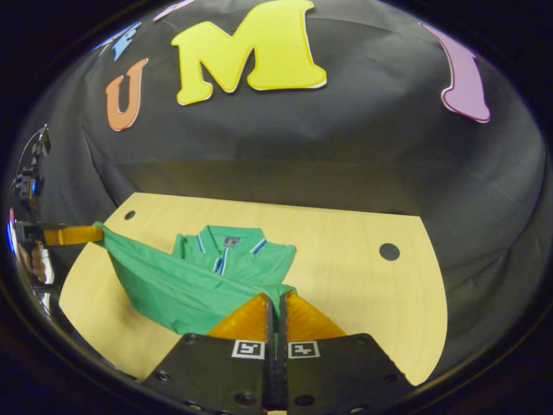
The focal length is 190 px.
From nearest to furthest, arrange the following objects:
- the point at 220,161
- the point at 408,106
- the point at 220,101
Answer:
the point at 408,106
the point at 220,101
the point at 220,161

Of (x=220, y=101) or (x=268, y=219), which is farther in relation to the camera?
(x=268, y=219)

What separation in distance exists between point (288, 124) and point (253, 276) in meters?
0.351

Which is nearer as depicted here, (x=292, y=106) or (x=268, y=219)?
(x=292, y=106)

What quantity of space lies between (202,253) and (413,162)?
0.528 meters

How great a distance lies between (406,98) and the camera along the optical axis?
8.30 inches

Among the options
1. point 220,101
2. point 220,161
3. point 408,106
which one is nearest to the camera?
point 408,106

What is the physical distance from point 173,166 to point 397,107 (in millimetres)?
588

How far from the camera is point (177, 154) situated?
0.447 m

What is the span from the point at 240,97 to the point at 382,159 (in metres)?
0.321

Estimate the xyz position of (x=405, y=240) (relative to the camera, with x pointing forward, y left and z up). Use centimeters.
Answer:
(38.6, -33.7, -9.5)

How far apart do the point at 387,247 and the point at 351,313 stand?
0.670 feet

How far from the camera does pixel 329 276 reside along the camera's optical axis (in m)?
0.345

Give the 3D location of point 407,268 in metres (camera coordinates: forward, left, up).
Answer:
(0.327, -0.306, -0.160)

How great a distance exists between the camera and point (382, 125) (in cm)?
27.1

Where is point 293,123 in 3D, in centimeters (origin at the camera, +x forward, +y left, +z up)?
(32.2, -3.2, 18.4)

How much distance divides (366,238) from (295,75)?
429mm

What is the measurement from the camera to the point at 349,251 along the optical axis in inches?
15.20

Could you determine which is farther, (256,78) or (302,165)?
(302,165)

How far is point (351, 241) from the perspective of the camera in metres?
0.407

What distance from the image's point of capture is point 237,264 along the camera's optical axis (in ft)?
1.207

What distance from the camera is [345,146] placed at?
0.332m

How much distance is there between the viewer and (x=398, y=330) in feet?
0.727
